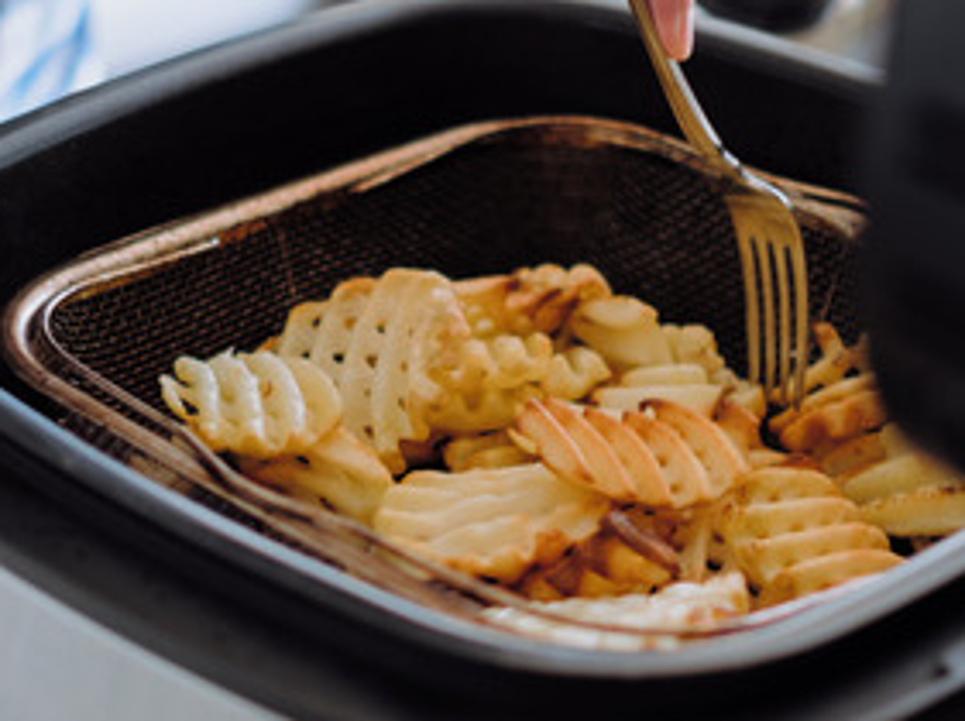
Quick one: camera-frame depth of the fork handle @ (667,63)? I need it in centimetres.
94.9 centimetres.
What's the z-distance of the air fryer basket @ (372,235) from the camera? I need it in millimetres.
1002 millimetres.
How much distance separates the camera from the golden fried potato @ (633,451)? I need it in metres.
0.878 metres.
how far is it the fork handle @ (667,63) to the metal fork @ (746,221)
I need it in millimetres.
49 millimetres.
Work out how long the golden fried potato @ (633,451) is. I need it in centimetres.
5.8 centimetres.
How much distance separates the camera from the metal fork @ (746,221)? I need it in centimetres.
96.4 centimetres.
